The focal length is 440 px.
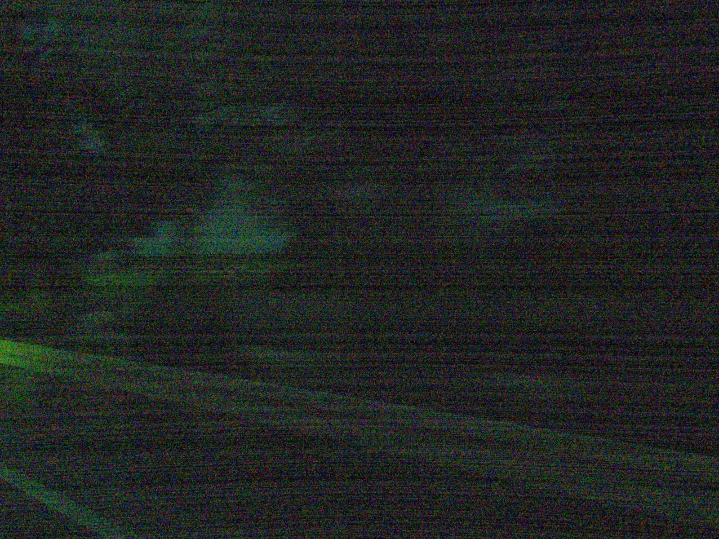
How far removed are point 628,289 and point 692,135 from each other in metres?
1.33

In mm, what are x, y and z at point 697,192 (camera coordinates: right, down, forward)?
(2711, -591, 3479)

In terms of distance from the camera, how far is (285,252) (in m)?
51.5

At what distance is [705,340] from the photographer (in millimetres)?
3514

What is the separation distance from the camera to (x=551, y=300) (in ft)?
13.8

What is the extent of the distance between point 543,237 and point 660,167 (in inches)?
48.2

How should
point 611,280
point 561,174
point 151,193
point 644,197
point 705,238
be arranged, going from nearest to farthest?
point 705,238, point 561,174, point 644,197, point 611,280, point 151,193

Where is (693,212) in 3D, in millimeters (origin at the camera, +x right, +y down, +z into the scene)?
(2824, -461, 3673)

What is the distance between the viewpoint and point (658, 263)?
3.63 meters

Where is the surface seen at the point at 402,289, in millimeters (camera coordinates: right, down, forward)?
(503, 229, 5065)

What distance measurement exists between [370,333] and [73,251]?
33.9 feet

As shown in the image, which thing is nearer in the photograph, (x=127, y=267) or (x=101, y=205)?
(x=127, y=267)

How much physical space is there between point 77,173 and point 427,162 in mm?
9110

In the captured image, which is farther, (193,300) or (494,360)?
(494,360)

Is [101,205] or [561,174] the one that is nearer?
[561,174]

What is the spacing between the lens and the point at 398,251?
583cm

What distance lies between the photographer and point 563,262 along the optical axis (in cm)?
445

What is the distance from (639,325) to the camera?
374 centimetres

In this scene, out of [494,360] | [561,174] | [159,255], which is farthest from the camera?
[494,360]

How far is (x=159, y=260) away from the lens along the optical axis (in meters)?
8.41

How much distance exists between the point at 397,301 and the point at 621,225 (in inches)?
101

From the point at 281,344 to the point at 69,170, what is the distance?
26.6ft

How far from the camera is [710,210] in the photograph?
136 inches
